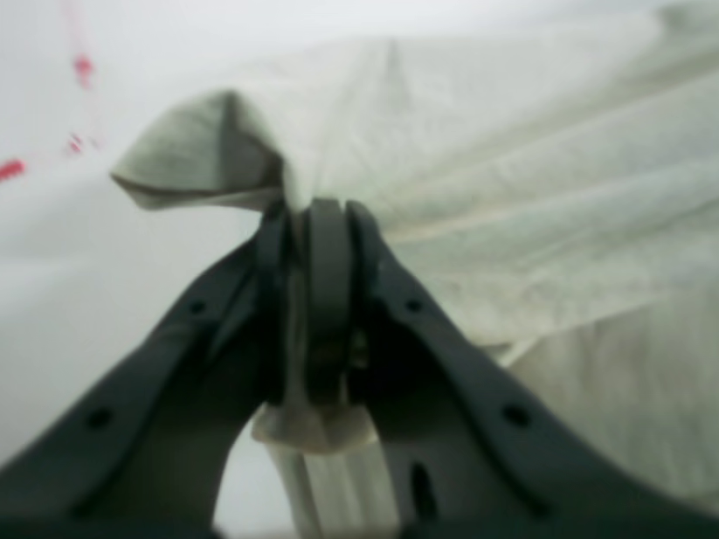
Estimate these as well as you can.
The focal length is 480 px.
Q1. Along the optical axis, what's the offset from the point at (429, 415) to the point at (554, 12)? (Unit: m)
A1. About 0.099 m

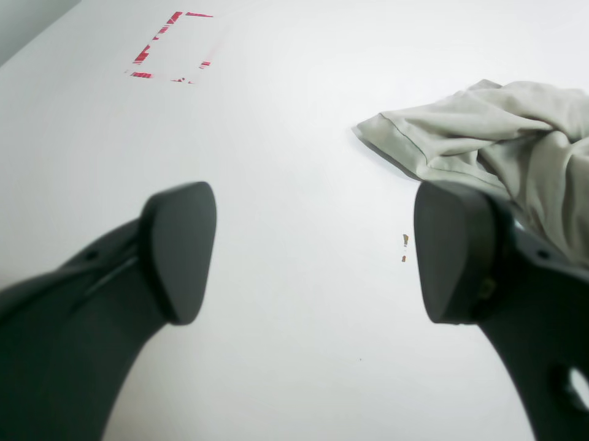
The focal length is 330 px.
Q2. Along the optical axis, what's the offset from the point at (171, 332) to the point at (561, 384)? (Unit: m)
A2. About -0.146 m

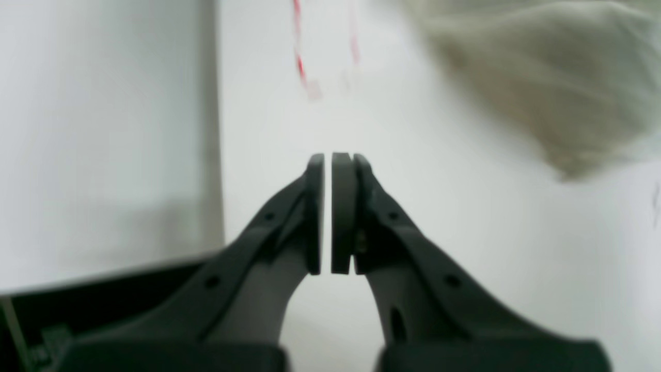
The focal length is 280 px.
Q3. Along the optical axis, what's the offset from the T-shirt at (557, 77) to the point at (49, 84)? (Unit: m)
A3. About 0.123 m

